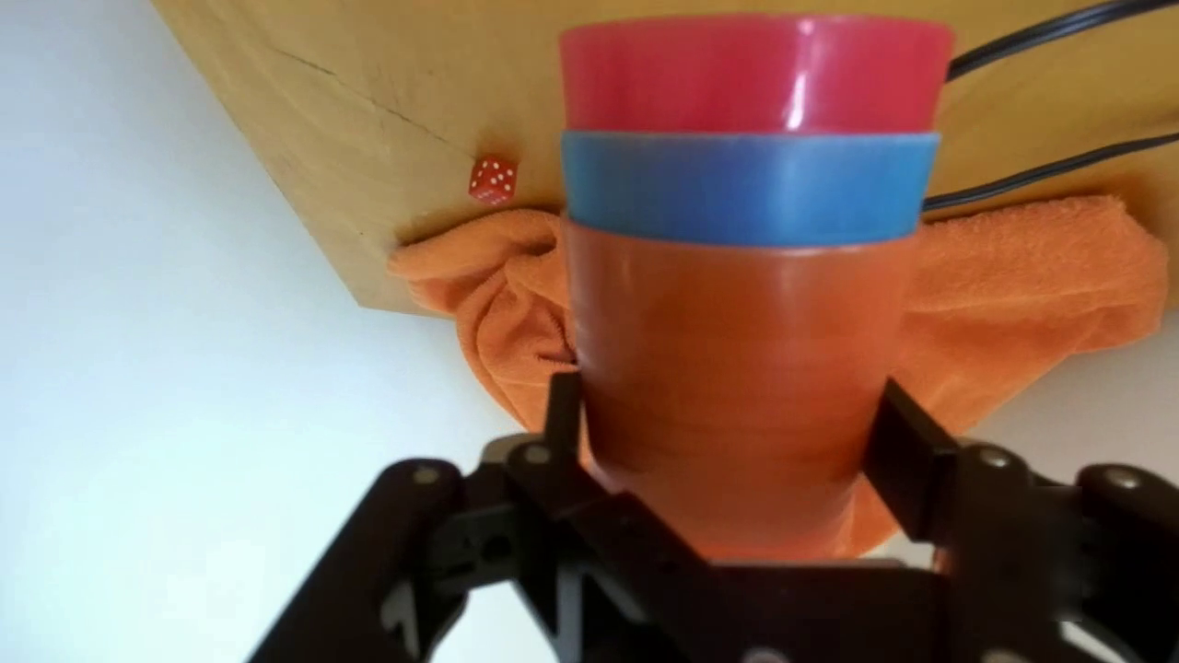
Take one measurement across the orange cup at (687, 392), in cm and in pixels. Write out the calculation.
Actual span ≈ 5.9 cm
Endpoints: (584, 388), (877, 401)
Span in pixels = √((877 - 584)² + (401 - 388)²) = 293 px
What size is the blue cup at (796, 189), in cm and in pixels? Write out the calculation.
Actual span ≈ 6.2 cm
Endpoints: (565, 188), (924, 190)
Span in pixels = √((924 - 565)² + (190 - 188)²) = 359 px
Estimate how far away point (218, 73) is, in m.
0.26
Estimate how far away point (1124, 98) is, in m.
0.21
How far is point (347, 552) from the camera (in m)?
0.09
